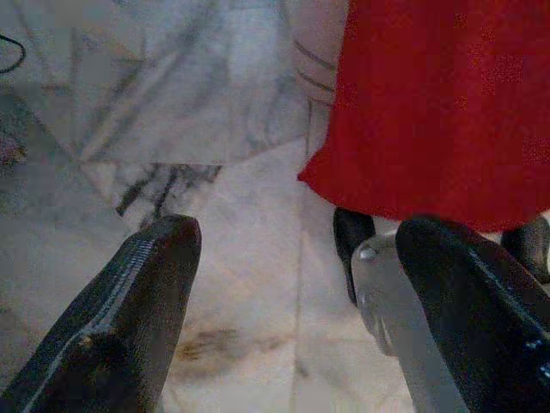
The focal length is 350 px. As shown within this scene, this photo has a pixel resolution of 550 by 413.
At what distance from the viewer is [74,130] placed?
636 millimetres

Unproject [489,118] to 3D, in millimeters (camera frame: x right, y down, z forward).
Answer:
(206, -85, 334)

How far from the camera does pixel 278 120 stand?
0.609m

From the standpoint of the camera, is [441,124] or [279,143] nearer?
[441,124]

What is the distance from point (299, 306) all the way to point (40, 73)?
638 millimetres

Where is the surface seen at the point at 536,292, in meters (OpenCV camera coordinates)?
(0.047, 0.015, 0.062)

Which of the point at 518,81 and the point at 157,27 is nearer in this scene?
the point at 518,81

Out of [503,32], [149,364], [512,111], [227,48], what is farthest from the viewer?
[227,48]

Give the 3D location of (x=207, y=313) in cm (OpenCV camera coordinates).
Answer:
(-13.0, 19.8, 63.6)

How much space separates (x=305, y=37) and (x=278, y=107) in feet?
0.602

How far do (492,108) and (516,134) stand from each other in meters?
0.051

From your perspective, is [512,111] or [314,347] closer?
[512,111]

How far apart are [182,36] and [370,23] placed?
432 mm

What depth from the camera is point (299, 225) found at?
615mm

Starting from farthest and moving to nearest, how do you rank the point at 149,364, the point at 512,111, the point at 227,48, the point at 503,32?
the point at 227,48 > the point at 512,111 > the point at 503,32 > the point at 149,364

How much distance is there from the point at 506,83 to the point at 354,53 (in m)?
0.135

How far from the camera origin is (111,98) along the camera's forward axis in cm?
62.7

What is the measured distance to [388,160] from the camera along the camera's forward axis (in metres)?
0.422

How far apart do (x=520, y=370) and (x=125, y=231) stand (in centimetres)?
66.7

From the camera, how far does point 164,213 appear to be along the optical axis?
631mm

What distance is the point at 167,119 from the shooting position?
0.623m

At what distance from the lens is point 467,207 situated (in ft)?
1.555

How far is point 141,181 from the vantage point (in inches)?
24.92
